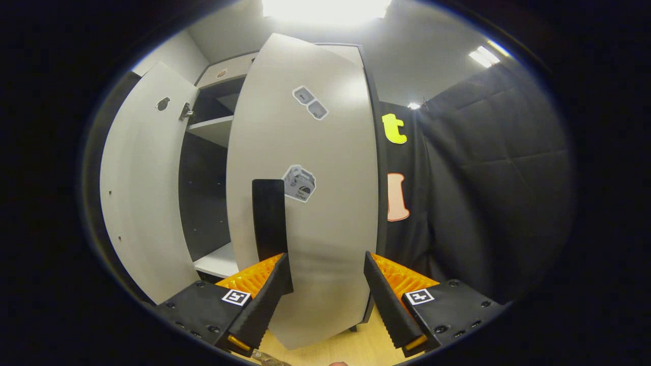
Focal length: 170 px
Q: Along the viewing direction, how far away is the surface at (371, 235)?
A: 29.5 cm
Q: Checking: how far is the surface at (277, 88) from the surface at (434, 141)?
A: 102.1 cm
Q: Farther one, the surface at (344, 128) or the surface at (422, 180)?
A: The surface at (422, 180)
Q: What's the distance to the surface at (349, 159) from the camera position?
A: 29.3 cm
Q: Estimate depth: the surface at (277, 88).
A: 27.6 cm
Q: Report the depth value at the surface at (394, 162).
A: 91.8 cm
